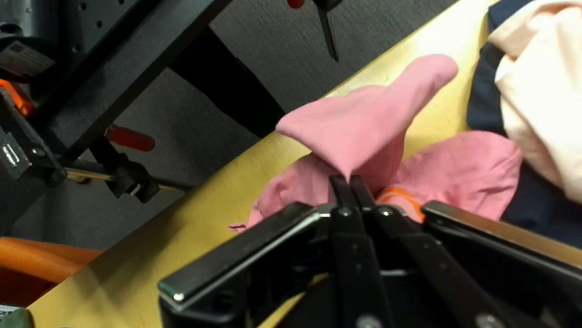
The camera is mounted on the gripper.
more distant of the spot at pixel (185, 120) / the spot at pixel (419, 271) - The spot at pixel (185, 120)
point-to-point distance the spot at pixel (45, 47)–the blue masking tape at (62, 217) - No blue masking tape visible
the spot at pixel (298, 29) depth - 121.5 centimetres
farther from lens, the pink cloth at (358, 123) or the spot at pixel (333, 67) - The spot at pixel (333, 67)
